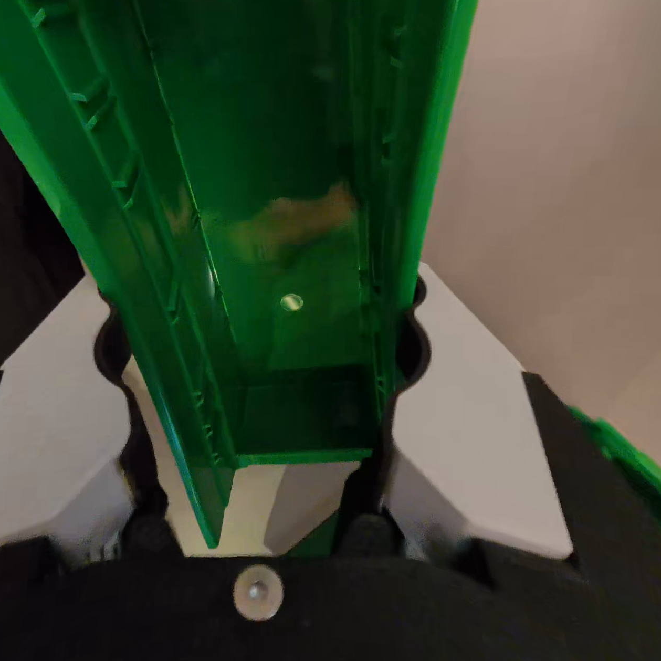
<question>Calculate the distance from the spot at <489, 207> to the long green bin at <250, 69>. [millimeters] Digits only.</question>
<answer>199</answer>
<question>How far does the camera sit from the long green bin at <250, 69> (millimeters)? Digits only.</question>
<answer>147</answer>
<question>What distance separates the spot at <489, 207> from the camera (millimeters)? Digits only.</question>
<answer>296</answer>
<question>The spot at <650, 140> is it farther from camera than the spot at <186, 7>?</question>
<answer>Yep.</answer>
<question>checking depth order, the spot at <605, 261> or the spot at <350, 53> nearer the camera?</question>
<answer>spot at <350, 53></answer>
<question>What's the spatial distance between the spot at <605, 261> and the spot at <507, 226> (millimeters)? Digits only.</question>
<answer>67</answer>
